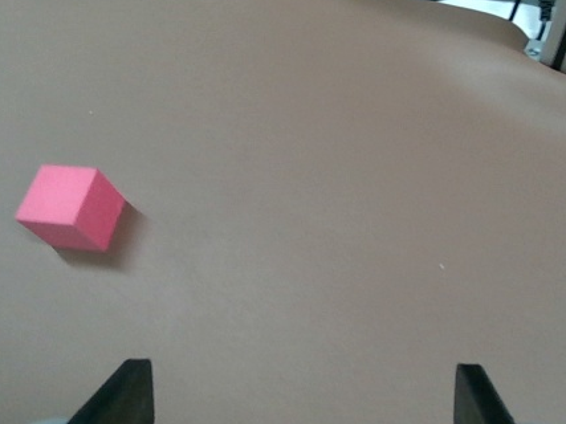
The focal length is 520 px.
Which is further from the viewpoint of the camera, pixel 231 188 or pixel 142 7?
pixel 142 7

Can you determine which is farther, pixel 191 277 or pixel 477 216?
pixel 191 277

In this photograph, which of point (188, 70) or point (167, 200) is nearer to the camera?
point (167, 200)

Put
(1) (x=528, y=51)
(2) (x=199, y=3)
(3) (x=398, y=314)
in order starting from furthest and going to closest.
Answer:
(2) (x=199, y=3) → (1) (x=528, y=51) → (3) (x=398, y=314)

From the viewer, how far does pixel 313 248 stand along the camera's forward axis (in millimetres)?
474

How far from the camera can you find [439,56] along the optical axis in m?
0.551

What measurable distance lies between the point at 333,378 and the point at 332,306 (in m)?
0.060

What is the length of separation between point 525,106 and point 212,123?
0.330 meters

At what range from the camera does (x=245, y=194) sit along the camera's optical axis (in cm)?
51.7

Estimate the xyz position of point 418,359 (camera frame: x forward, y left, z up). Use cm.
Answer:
(40.8, -10.9, -11.9)

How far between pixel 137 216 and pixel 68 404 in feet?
0.583

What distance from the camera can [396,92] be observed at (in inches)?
21.29

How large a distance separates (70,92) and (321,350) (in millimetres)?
436

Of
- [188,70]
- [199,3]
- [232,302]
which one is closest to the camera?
[232,302]

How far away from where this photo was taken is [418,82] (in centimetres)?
54.1

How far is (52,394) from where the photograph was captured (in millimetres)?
458

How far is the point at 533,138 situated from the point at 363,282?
0.223 metres

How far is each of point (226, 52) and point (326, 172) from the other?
0.218 metres

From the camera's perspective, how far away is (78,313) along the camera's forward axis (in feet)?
1.605

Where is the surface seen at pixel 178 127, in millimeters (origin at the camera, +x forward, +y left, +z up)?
(576, 114, 93)

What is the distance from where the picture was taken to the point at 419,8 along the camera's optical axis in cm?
59.0

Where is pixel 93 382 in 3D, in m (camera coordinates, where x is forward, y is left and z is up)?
(0.455, 0.159, -0.144)

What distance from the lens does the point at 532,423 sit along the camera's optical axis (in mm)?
369
